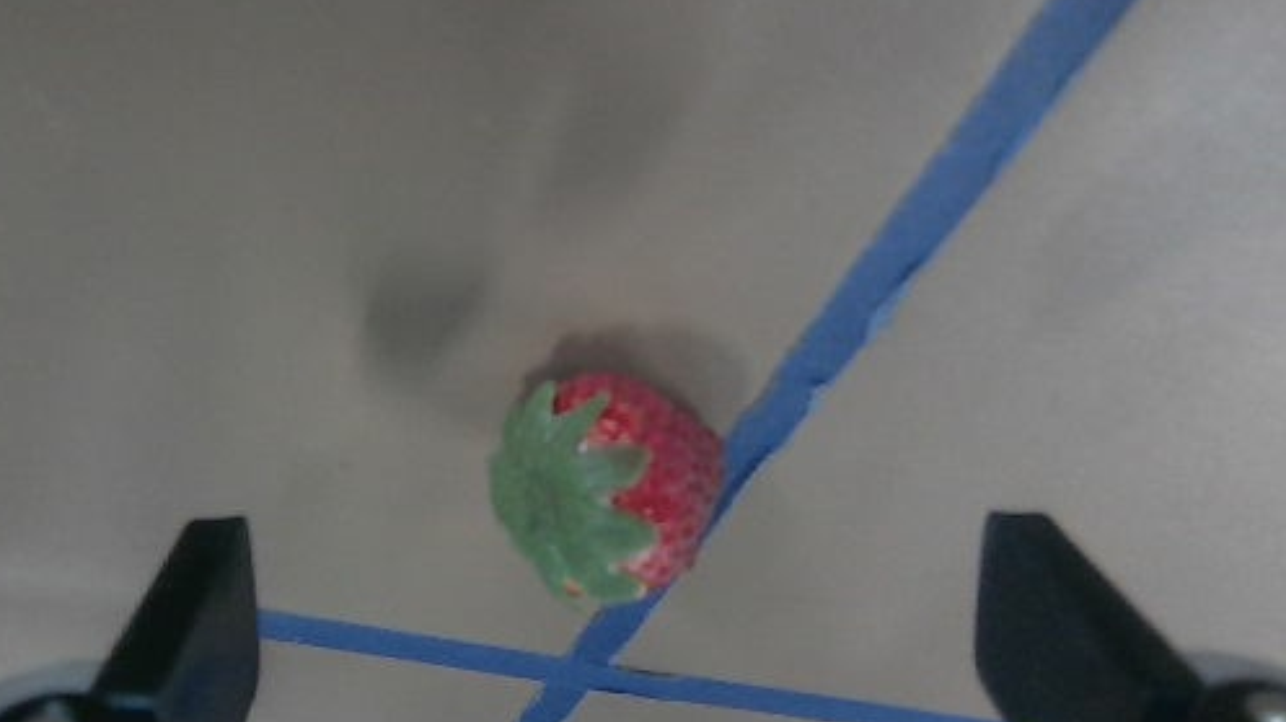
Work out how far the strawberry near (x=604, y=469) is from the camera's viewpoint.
It's about 15.9 cm away.
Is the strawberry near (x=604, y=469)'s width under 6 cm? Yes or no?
yes
